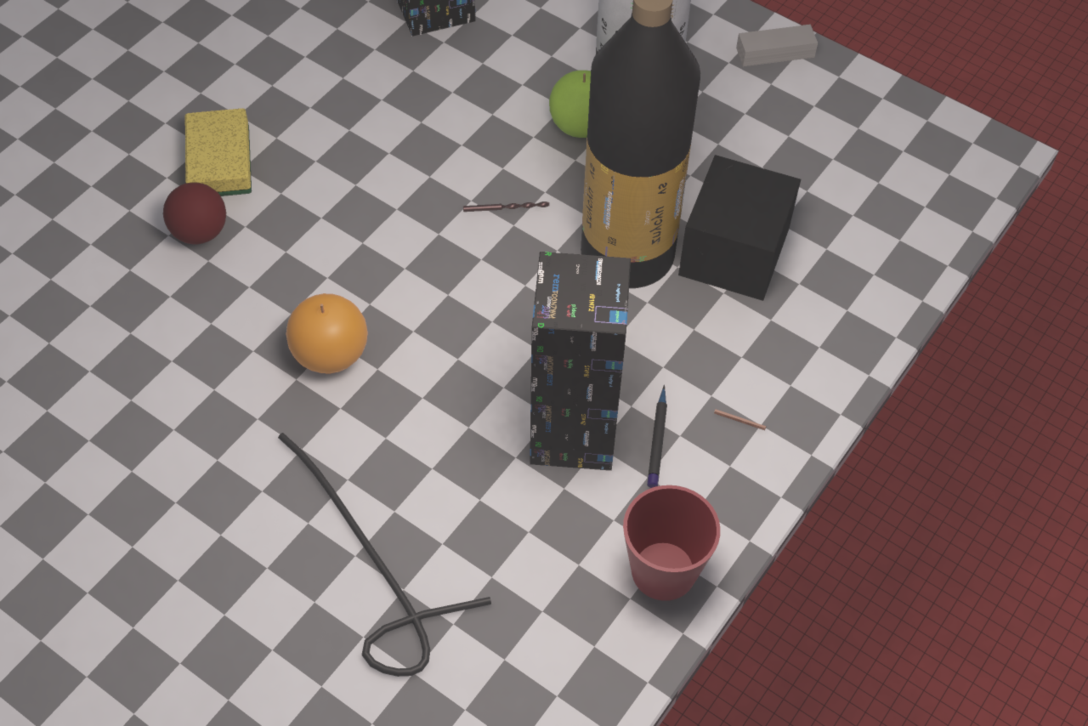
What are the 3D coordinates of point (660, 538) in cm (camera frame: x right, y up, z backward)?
(9.4, -14.3, -120.3)

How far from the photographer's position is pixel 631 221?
4.181ft

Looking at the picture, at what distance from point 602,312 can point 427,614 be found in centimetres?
28.2

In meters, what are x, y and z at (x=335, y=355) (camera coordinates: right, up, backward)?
(-0.177, 0.006, -1.257)

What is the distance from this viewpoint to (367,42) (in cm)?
152.5

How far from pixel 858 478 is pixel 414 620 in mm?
1145

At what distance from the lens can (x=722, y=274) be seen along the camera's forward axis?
133.9 cm

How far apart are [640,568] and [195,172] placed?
58.2 centimetres

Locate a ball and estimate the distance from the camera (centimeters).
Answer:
[195,212], 133.3 centimeters

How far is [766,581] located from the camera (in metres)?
2.070

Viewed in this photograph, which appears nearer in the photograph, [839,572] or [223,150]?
[223,150]

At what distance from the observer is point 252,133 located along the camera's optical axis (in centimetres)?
145.3

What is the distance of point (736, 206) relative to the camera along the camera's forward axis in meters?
1.316

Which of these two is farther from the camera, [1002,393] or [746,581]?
[1002,393]

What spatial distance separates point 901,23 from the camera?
8.814ft

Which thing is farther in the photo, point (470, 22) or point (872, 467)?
point (872, 467)

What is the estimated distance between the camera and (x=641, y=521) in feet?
3.846

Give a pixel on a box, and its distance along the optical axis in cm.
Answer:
(738, 227), 130.3 cm

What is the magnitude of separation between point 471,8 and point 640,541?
2.060 feet
